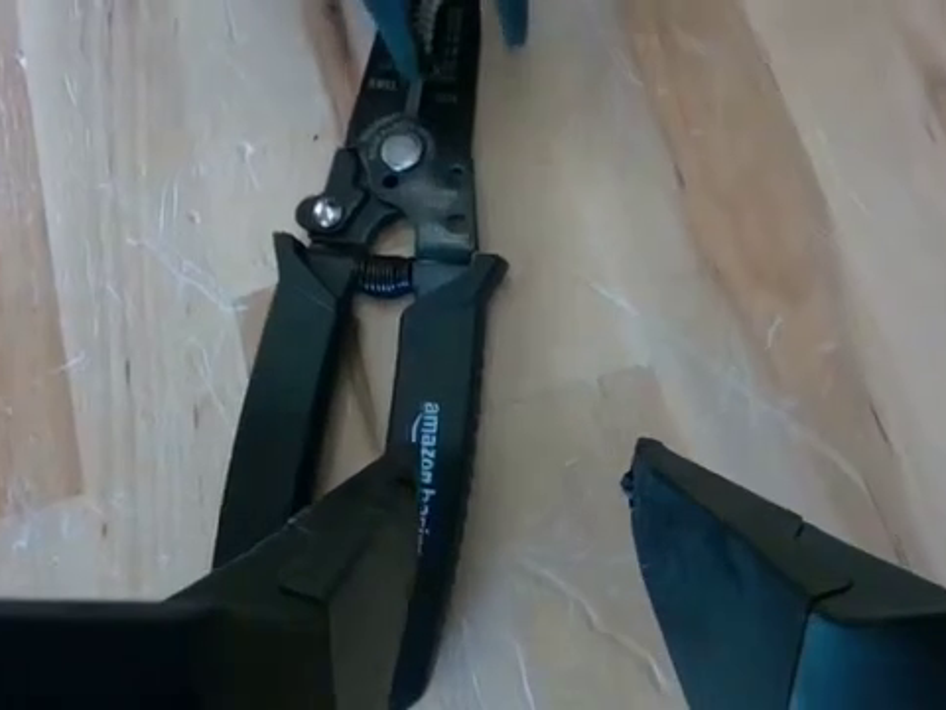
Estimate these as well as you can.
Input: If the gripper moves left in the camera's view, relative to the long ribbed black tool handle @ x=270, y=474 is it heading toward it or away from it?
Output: toward it
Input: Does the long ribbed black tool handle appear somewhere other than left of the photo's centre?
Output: no
